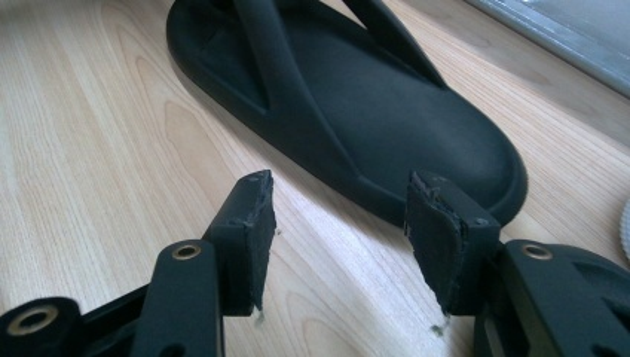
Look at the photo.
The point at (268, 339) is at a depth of 152 mm.
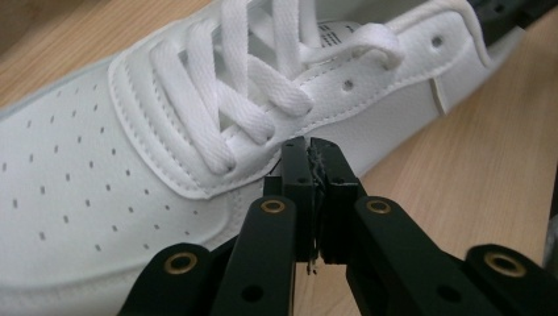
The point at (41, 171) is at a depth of 114 mm.
